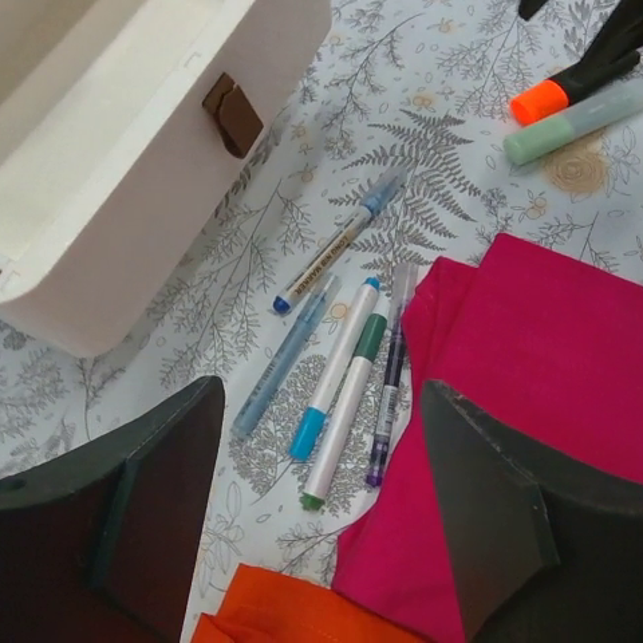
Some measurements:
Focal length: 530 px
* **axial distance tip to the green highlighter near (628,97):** 28.0cm.
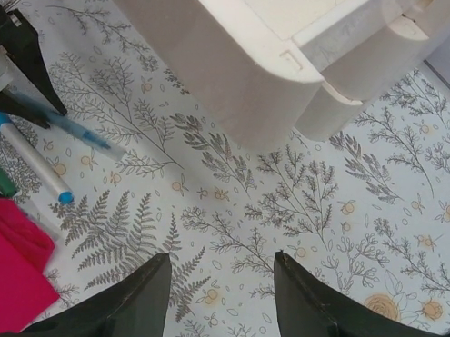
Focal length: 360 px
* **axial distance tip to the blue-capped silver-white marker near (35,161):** 16.6cm.
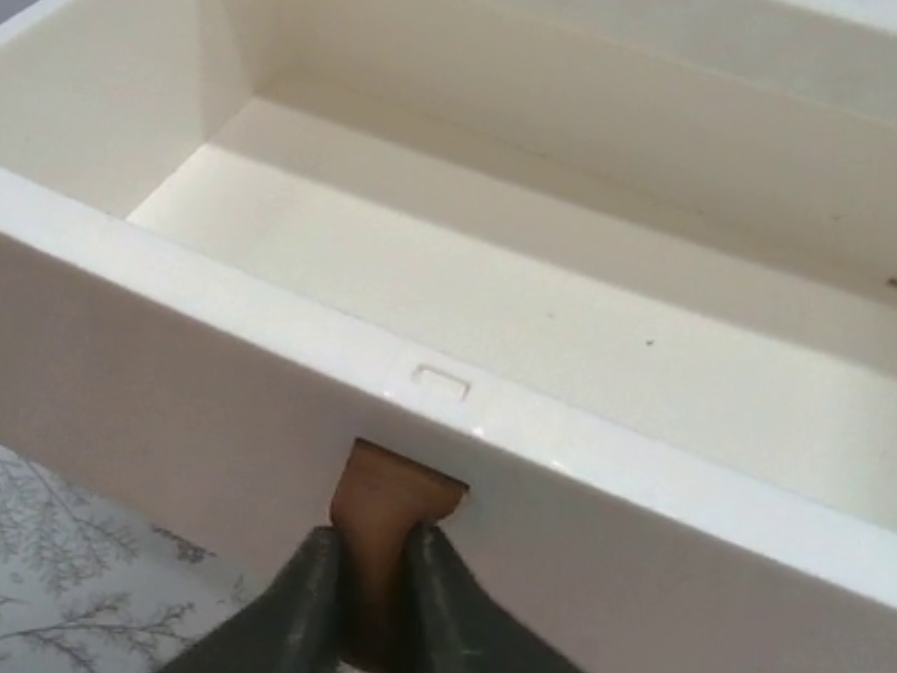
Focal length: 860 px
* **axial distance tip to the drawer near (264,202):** 13.8cm.
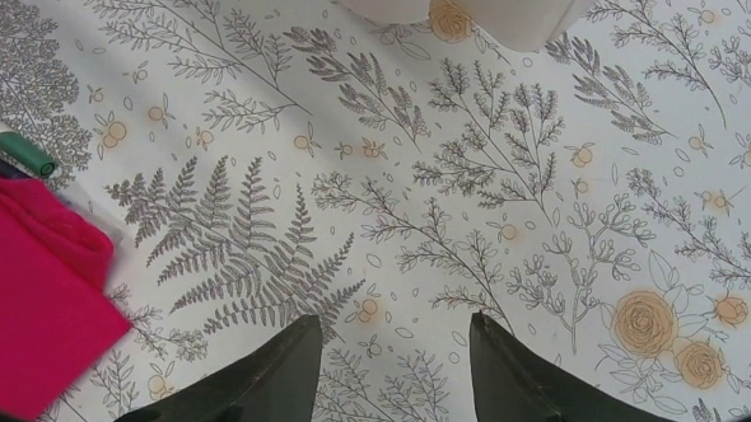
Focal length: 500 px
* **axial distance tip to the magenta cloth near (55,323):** 6.2cm.
